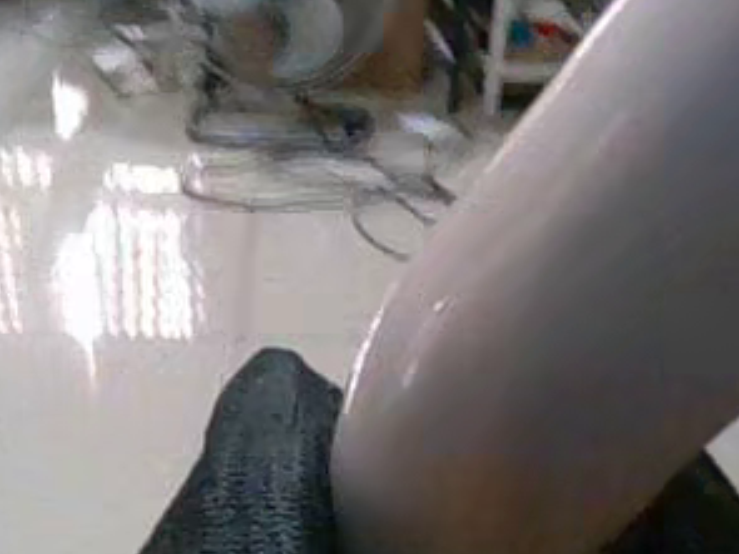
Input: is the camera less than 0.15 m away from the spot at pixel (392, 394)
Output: yes
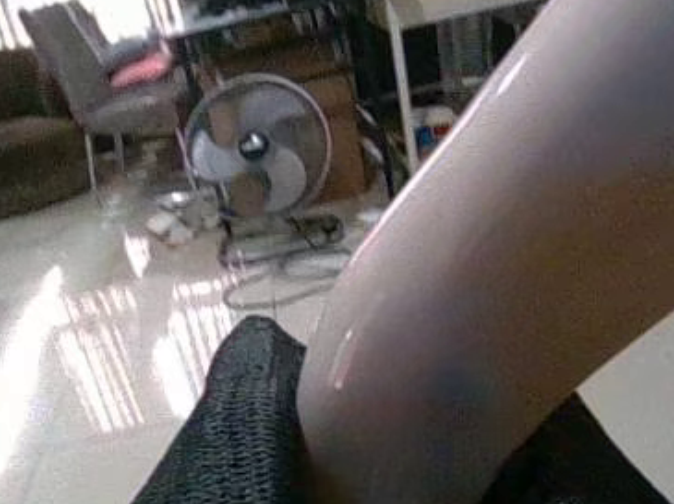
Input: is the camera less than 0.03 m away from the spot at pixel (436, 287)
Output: no
